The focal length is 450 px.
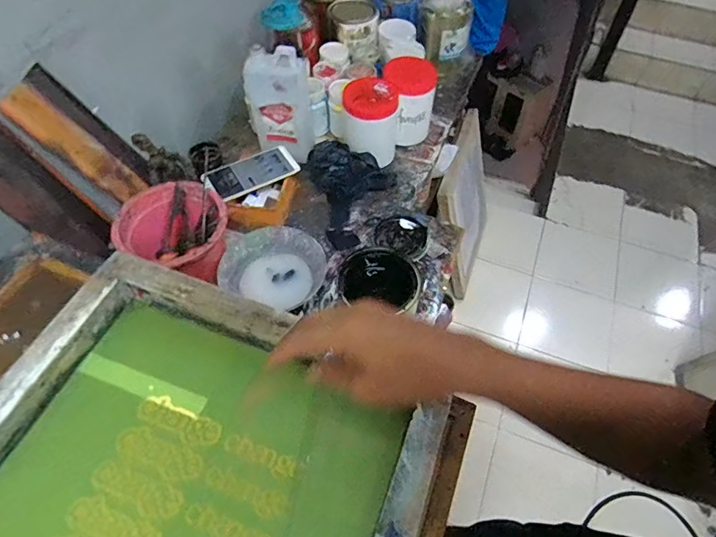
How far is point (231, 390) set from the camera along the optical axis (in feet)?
1.63

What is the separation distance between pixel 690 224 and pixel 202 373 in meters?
1.94

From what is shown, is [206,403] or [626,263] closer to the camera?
[206,403]

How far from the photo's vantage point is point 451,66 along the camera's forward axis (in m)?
1.04

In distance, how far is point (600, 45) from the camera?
2.28m

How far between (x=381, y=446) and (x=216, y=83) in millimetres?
911

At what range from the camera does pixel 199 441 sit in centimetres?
46.6

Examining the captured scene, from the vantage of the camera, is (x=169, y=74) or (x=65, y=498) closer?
(x=65, y=498)

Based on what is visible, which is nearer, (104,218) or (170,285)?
(170,285)

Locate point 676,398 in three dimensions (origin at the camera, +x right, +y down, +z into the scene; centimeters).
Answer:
(24.7, 10.1, 33.8)

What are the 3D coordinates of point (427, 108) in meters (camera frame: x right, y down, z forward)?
(0.136, -0.312, 0.877)

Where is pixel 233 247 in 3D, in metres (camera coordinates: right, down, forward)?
(-0.191, -0.032, 0.716)

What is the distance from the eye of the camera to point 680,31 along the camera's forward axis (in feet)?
6.50

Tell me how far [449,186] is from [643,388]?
99.8 cm

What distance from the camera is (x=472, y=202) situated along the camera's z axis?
1.49 m

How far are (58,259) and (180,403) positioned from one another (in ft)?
0.83

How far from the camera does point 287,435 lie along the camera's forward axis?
0.47m

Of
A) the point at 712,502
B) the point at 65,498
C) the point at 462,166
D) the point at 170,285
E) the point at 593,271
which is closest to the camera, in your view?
the point at 712,502

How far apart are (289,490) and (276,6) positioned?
78.4 cm

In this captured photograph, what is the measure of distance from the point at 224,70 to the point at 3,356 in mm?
733

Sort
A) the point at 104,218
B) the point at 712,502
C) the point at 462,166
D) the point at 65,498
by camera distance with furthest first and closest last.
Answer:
the point at 462,166 > the point at 104,218 > the point at 65,498 > the point at 712,502

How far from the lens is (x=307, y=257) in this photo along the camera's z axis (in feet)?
2.41

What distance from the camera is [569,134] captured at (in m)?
2.26
